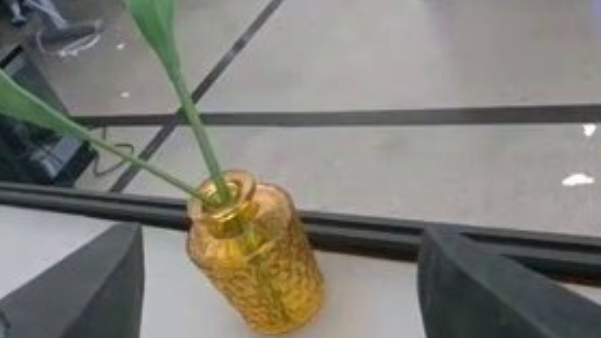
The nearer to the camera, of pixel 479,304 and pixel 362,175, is pixel 479,304.
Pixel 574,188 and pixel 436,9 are 1.02m apart.
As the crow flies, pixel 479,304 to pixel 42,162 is 2.56m.
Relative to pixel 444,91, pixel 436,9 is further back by 0.37m.
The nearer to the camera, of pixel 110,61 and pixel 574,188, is pixel 574,188.
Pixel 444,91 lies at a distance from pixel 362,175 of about 0.37m.
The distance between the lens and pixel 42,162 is 2.46m.
